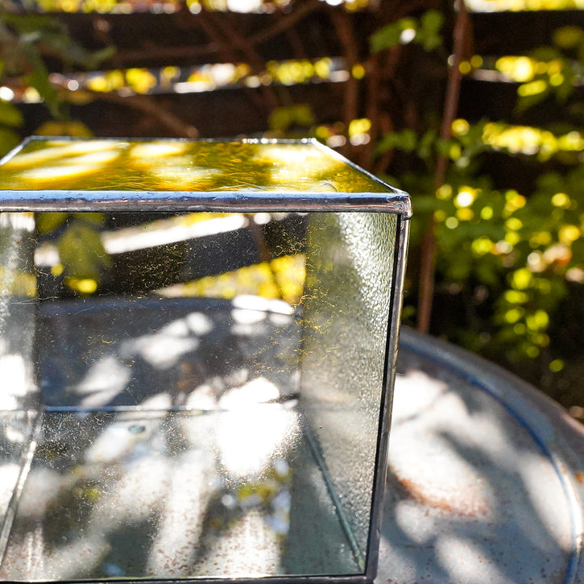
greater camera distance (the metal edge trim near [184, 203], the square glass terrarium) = square glass terrarium
